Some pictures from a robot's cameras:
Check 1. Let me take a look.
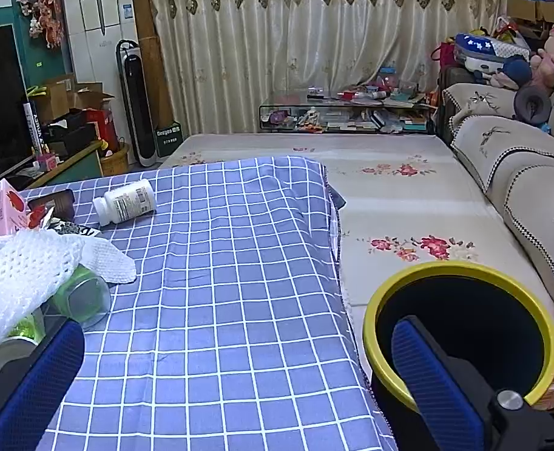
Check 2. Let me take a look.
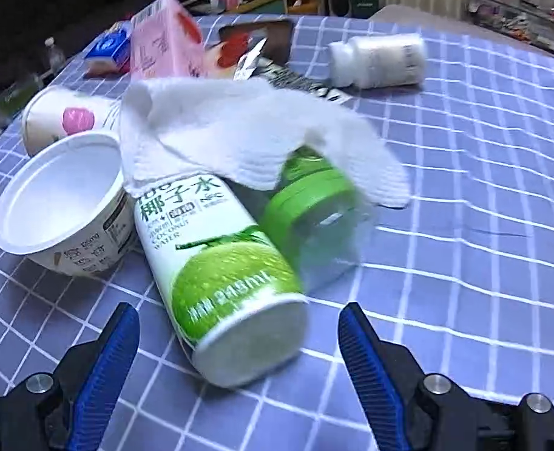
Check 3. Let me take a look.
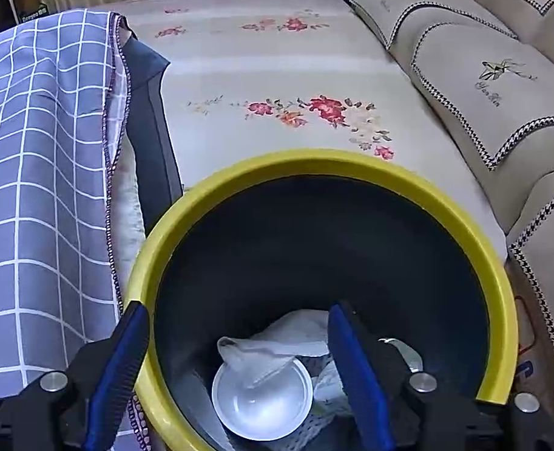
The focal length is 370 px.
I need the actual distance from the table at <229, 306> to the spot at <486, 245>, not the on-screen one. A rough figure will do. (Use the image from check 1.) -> Just about 1244 millimetres.
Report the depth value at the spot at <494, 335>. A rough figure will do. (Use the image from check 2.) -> Its depth is about 156 millimetres.
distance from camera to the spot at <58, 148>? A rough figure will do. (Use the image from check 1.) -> Around 1875 millimetres.
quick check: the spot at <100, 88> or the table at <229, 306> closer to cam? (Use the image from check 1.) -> The nearer one is the table at <229, 306>.
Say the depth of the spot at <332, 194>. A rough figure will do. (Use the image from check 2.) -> Depth: 163 millimetres.
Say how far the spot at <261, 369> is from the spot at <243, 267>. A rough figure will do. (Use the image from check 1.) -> Close to 133 millimetres.
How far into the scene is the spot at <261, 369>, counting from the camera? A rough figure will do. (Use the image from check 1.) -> Somewhere near 274 millimetres.
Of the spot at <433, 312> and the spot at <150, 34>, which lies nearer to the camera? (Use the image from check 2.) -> The spot at <433, 312> is closer.
